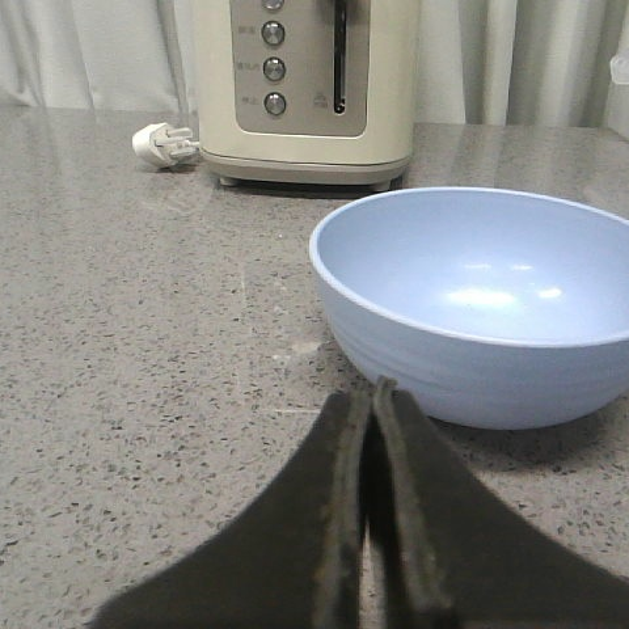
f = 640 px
The true width of the white plug at <164, 144> is 0.04 m.
As far as I can tell, the white plug at <164, 144> is 0.47 m from the camera.
